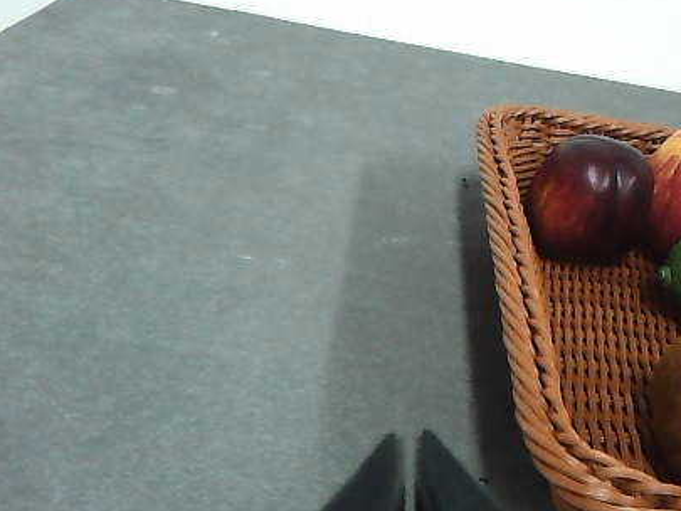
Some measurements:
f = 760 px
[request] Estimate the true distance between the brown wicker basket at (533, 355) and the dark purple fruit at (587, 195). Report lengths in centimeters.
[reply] 14.6 cm
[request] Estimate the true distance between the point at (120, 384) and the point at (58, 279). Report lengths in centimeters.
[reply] 7.4 cm
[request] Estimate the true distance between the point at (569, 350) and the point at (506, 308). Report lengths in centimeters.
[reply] 7.8 cm
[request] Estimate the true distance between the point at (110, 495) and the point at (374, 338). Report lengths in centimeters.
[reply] 12.7 cm
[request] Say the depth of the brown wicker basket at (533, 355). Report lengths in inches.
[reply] 9.6 in
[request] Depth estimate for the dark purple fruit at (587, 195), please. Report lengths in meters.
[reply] 0.364 m
